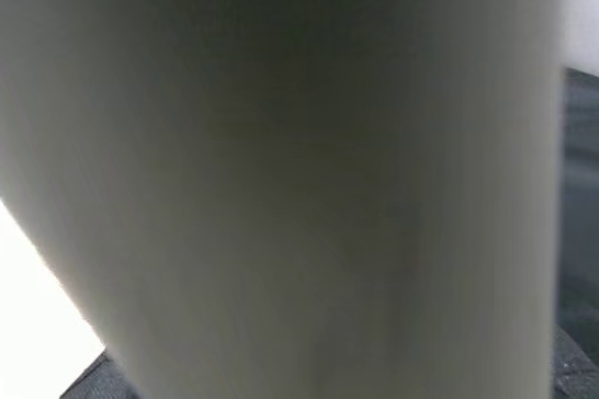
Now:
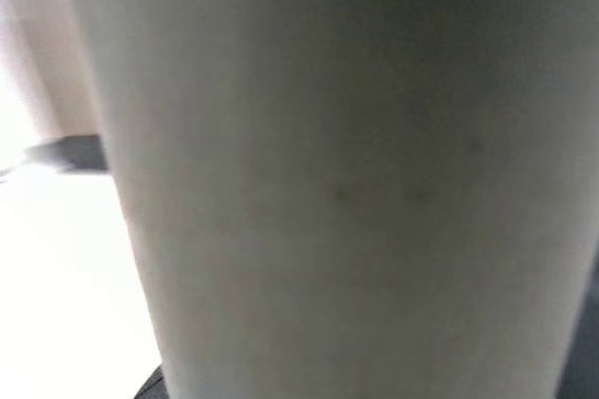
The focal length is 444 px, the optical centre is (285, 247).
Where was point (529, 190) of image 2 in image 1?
out of view
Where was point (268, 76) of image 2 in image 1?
out of view
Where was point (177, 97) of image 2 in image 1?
out of view
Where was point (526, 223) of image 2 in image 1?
out of view
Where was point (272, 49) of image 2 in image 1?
out of view
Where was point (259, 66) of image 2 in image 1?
out of view
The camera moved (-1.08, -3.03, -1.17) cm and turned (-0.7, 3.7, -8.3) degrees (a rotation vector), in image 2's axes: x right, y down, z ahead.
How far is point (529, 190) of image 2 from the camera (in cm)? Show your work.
In image 1: out of view, so can't triangulate
Estimated depth ≈ 4.5 cm
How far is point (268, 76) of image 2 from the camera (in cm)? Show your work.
In image 1: out of view, so can't triangulate
Estimated depth ≈ 4.2 cm
